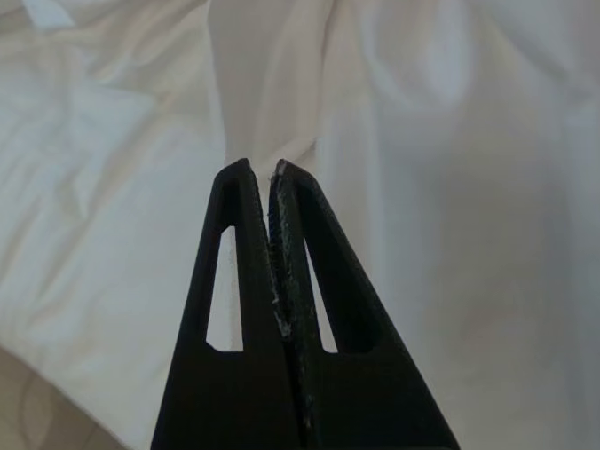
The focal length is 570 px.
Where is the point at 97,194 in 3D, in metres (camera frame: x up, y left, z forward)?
(0.020, 0.135, 0.369)

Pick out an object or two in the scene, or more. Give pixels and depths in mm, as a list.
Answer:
- duvet [278, 40]: 196 mm

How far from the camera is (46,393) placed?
3.191ft

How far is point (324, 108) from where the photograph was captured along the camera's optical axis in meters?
0.212

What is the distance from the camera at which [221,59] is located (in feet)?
0.617

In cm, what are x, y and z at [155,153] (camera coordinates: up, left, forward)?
(4.6, 9.4, 36.5)

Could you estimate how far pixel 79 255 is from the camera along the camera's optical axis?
36.5cm

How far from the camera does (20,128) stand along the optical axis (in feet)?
1.291

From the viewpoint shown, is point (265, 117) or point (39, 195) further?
point (39, 195)

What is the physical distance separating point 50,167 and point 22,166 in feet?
0.077

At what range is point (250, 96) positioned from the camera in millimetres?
198

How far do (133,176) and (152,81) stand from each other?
69 millimetres

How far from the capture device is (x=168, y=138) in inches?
14.35

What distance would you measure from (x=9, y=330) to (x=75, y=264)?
76 millimetres

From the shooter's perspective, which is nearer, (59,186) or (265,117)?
(265,117)

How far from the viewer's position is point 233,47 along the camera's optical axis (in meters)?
0.188

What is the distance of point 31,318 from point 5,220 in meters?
0.072

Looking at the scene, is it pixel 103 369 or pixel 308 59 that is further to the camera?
pixel 103 369
